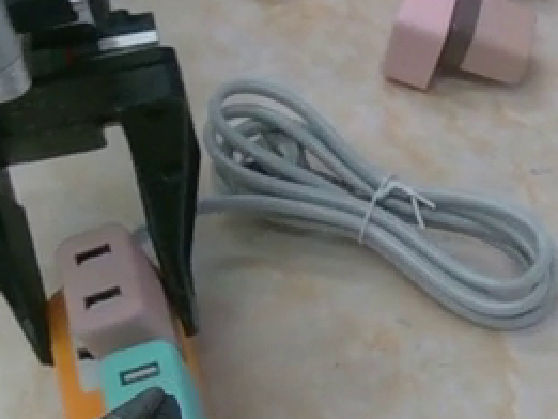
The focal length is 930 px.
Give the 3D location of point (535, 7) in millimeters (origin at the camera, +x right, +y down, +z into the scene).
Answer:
(153, -120, 543)

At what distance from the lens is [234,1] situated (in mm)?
557

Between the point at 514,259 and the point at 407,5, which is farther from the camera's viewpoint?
the point at 407,5

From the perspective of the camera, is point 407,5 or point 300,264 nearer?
point 300,264

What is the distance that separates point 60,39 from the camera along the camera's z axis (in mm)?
293

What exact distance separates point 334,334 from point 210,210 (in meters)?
0.083

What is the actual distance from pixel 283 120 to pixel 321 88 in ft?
0.190

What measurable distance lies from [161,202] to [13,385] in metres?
0.121

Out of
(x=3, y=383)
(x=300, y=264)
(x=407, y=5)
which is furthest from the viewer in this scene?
(x=407, y=5)

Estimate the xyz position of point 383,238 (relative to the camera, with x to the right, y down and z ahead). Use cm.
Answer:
(4.8, 1.3, 41.4)

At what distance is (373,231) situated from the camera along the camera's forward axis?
41.6 centimetres

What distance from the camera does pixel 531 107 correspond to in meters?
0.489

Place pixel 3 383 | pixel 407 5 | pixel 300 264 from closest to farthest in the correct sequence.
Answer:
pixel 3 383, pixel 300 264, pixel 407 5

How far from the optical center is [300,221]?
0.433 m

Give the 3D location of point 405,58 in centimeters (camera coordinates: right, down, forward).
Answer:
(6.7, -7.8, 48.5)

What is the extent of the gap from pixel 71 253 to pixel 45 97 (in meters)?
0.057

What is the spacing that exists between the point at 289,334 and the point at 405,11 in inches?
7.01

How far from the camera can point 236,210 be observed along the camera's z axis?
0.434 meters

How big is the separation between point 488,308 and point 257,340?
0.333 ft

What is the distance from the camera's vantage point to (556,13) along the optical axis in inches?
21.19

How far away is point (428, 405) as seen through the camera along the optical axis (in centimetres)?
37.8

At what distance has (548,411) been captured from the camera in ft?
1.220
